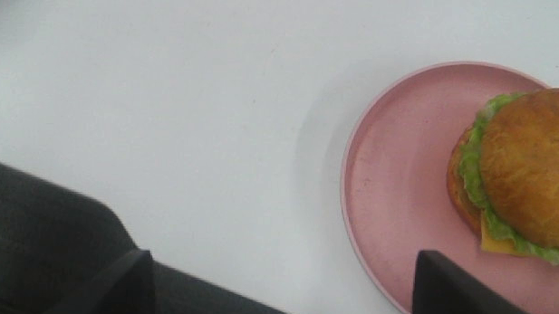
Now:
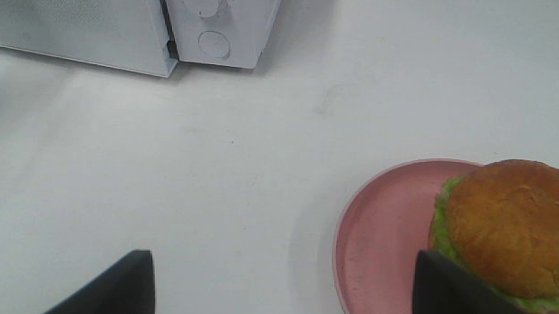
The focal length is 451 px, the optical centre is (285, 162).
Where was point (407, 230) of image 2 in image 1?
[431, 138]
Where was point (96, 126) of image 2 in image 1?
out of view
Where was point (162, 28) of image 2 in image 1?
out of view
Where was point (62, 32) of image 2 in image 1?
out of view
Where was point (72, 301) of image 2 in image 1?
on the gripper
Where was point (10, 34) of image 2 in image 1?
out of view
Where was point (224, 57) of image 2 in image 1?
out of view
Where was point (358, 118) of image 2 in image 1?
out of view
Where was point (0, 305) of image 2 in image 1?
out of view
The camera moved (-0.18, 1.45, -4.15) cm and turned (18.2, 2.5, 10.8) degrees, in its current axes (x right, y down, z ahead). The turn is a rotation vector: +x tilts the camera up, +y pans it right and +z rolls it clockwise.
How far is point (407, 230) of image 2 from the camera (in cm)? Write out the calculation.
Match in image 1: (431, 138)
Lens distortion: small
Without the rotation = (431, 138) rotated by (-18.2, -2.5, -10.8) degrees = (419, 257)
Parallax in y = 257 - 230 = 27 px
Pixels from centre = 257 - 162 = 95 px
Depth = (focal length × move down - pixels from centre × move ahead) / parallax = (451 × 1.45 - 95 × (-4.15)) / 27 = (653.95 - (-394.25)) / 27 = 1048.2 / 27 = 38.8 cm
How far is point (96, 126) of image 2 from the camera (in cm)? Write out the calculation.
Match in image 1: out of view, so can't triangulate
Estimated depth ≈ 47.9 cm
